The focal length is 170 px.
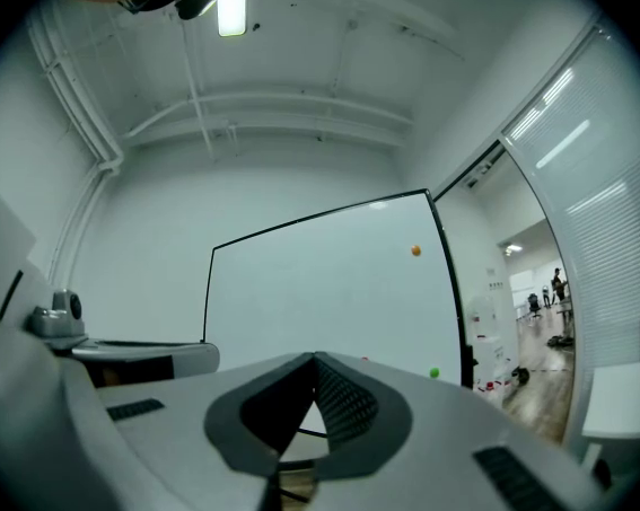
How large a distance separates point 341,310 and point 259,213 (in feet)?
4.244

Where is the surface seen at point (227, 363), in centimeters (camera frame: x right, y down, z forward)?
(-44.7, 51.9, 66.9)

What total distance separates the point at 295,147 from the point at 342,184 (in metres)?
0.808

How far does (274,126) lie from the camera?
1714 millimetres

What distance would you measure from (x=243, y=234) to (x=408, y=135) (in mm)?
2391

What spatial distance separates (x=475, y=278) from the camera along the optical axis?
1.309m

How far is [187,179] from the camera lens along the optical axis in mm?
1524

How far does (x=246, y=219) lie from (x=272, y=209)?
0.861 feet

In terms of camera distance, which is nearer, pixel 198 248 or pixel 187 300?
pixel 187 300

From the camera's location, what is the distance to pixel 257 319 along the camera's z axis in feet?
2.245

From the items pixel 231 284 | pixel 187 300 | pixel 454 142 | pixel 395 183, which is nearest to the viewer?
pixel 231 284

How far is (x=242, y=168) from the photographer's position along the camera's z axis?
1689 millimetres

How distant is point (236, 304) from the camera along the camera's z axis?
759 mm

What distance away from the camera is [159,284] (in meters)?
1.123

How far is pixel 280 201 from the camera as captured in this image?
1618mm

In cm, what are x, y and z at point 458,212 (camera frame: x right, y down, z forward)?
(151.0, -48.4, 154.7)

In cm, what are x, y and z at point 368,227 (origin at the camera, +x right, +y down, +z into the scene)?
(18.6, -10.9, 63.7)

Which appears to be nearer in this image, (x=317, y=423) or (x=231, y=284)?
(x=317, y=423)

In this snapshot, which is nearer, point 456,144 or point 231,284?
point 231,284

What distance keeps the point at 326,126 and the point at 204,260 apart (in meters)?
2.005

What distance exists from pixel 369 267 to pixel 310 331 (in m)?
0.311

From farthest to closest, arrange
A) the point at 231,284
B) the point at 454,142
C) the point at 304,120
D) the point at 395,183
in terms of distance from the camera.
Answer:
the point at 395,183, the point at 304,120, the point at 454,142, the point at 231,284

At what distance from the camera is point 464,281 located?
1.342 m
